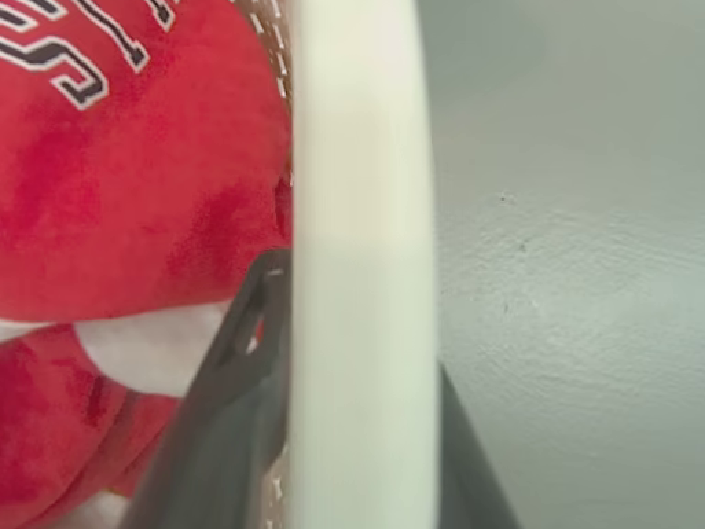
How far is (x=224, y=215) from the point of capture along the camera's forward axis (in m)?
0.12

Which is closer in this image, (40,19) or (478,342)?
(40,19)

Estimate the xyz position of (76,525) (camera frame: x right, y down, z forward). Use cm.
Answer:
(-5.6, 5.3, 13.8)

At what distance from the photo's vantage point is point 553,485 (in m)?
0.20

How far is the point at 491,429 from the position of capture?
0.649 feet

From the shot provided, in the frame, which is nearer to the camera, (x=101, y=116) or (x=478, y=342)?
(x=101, y=116)

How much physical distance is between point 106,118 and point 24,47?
0.02 meters

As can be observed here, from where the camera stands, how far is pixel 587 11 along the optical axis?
0.667 feet

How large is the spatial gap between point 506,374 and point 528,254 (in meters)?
0.04

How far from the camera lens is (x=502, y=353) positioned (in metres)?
0.20

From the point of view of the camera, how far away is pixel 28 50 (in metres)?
0.11

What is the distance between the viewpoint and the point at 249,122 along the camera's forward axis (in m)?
0.13

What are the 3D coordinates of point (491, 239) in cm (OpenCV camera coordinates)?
(4.1, -0.7, 20.2)

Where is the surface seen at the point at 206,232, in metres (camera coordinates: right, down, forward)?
(-0.026, -0.006, 0.122)

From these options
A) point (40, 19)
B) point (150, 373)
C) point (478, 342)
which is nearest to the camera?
point (40, 19)

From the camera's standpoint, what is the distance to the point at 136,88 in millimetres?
121

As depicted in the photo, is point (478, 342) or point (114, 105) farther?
point (478, 342)

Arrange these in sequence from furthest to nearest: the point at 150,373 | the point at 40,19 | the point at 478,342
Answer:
the point at 478,342, the point at 150,373, the point at 40,19

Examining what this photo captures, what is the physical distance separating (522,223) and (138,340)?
11.8cm

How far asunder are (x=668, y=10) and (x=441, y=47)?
0.07 m

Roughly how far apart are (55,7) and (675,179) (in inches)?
6.61

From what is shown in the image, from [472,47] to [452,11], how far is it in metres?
0.01

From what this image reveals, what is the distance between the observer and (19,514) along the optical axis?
0.13 meters
